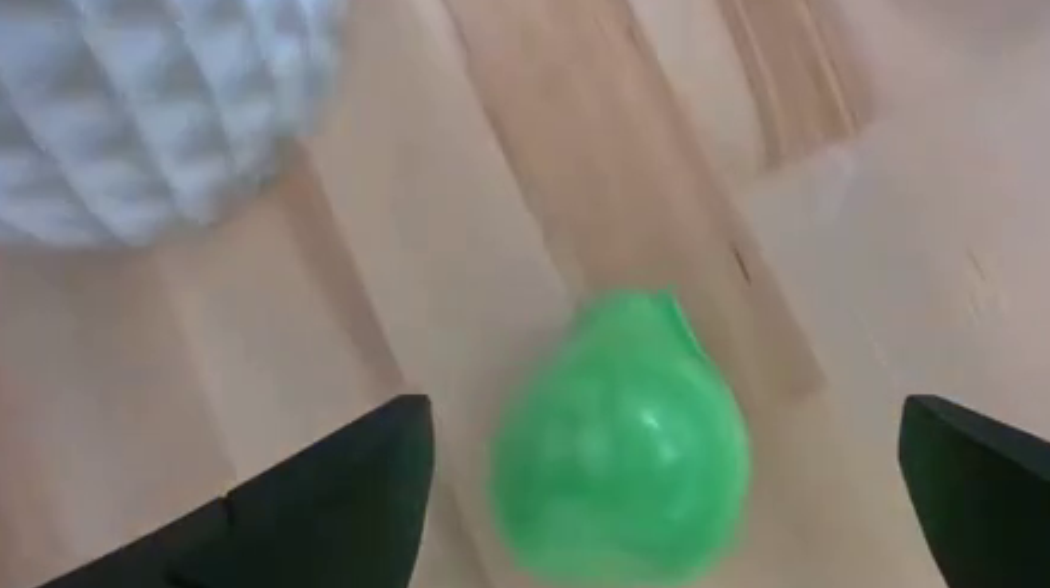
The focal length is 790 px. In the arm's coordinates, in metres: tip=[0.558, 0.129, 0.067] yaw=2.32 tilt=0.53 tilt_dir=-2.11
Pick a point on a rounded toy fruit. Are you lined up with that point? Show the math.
Rounded toy fruit: pixel (620, 474)
Going straight down, the gripper lands at: (702, 427)
Gap right in the image ≈ -0.013 m
Gap up in the image ≈ -0.008 m
Image right, in the arm's axes = (cos(yaw), sin(yaw)) = (cos(2.32), sin(2.32)) = (-0.681, 0.732)
Image up, in the arm's axes = (-sin(yaw), cos(yaw)) = (-0.732, -0.681)
Move = gap right × image right + gap up × image up = -0.013 × (-0.681, 0.732) + (-0.008) × (-0.732, -0.681) = (0.015, -0.004) m
Goal = tip + move = (0.558, 0.129) + (0.015, -0.004) = (0.573, 0.125) m
Length of the move = √(0.015² + (-0.004)²) = 0.016 m
Lined up (within 0.02 m)? 0.016 < 0.02, so yes
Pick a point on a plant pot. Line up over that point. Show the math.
Plant pot: pixel (82, 34)
Going straight down, the gripper lands at: (702, 427)
Gap right in the image ≈ -0.098 m
Gap up in the image ≈ 0.062 m
Image right, in the arm's axes = (cos(yaw), sin(yaw)) = (cos(2.32), sin(2.32)) = (-0.681, 0.732)
Image up, in the arm's axes = (-sin(yaw), cos(yaw)) = (-0.732, -0.681)
Move = gap right × image right + gap up × image up = -0.098 × (-0.681, 0.732) + 0.062 × (-0.732, -0.681) = (0.021, -0.114) m
Goal = tip + move = (0.558, 0.129) + (0.021, -0.114) = (0.579, 0.015) m
Length of the move = √(0.021² + (-0.114)²) = 0.116 m
Lined up before the move (within 0.02 m)? 0.116 ≥ 0.02, so no
